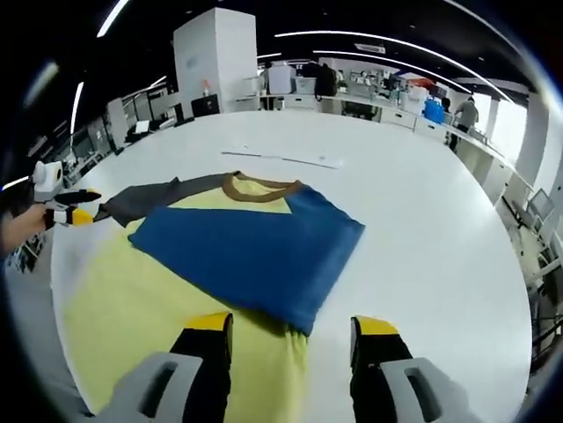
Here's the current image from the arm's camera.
Where along the depth axis is the folded-in blue sleeve near <251, 247>, counting from the camera? A rough figure will do. Spell it out.
Two hundred two millimetres.
Pick the farther one: the surface at <382, 237> or the surface at <161, 294>.
The surface at <382, 237>.
What distance separates the garment near <158, 307> from the folded-in blue sleeve near <251, 247>? A rough figure will do. Spell it out.
One hundred twenty-eight millimetres.
From the camera, how far is the garment near <158, 307>? A rough figure will do. Spell it out.
One hundred fifty millimetres.
Estimate the real-world distance between the surface at <177, 196> and the surface at <330, 362>. A rough figure will do. Spell it out.
Three hundred thirty-five millimetres.
Estimate depth: the surface at <193, 263>. A rough figure will do. Spell it out.
One hundred eighty-eight millimetres.
Less than 200 millimetres from the camera: is that where the surface at <330, 362> is?
Yes.
The surface at <177, 196> nearer to the lens than the surface at <348, 104>?
Yes.
